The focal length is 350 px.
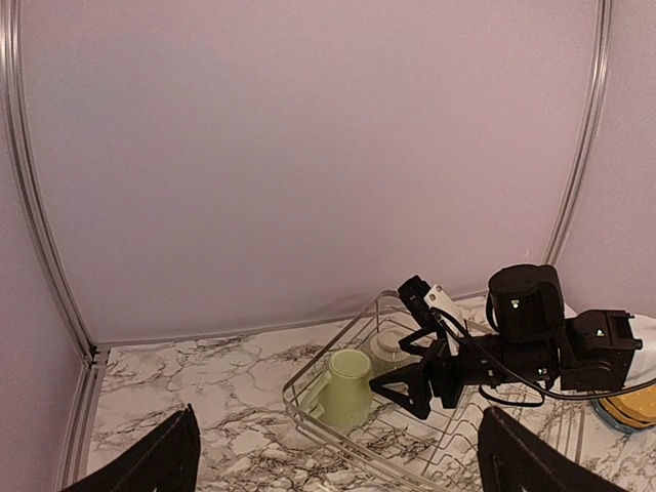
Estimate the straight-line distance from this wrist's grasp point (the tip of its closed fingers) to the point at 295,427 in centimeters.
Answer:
45.4

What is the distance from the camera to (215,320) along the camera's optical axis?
2.174 ft

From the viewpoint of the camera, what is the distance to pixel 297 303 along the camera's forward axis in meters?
0.701

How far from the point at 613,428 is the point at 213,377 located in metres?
0.755

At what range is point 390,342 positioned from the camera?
550 mm

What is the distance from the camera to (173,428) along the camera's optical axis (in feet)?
0.261

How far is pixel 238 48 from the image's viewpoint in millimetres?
443

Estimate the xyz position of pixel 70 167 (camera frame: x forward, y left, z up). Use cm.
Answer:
(44.0, 43.2, 13.9)

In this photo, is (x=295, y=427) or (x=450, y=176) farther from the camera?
(x=450, y=176)

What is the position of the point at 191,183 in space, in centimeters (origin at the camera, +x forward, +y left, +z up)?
(52.3, 23.3, 11.2)

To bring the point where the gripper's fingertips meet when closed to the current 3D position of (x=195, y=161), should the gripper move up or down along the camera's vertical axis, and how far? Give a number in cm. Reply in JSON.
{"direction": "up", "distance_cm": 19.8}

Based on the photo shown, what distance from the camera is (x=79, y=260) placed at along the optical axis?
0.516 m

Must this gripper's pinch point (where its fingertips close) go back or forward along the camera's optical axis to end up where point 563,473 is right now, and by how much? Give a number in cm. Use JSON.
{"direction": "back", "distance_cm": 4.1}

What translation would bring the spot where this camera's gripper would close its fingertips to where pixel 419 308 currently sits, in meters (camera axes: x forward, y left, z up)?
(0.266, -0.090, -0.006)

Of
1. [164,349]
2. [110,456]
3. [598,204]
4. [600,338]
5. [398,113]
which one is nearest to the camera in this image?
[600,338]

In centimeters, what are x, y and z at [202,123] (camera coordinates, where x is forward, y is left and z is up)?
(48.3, 20.4, 19.9)

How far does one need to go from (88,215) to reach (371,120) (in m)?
0.515

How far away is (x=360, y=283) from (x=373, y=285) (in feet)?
0.110

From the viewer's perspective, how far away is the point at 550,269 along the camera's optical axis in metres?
0.291

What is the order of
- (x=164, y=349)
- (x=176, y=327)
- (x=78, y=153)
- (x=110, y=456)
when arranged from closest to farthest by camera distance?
(x=110, y=456), (x=78, y=153), (x=164, y=349), (x=176, y=327)

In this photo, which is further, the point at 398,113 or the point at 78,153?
the point at 398,113

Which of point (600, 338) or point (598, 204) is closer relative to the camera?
point (600, 338)

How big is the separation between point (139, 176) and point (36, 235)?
8.85 inches

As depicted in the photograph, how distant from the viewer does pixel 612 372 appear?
239mm

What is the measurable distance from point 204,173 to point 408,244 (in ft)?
1.389

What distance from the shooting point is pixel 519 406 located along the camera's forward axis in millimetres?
510

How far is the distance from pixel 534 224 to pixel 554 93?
0.342 metres
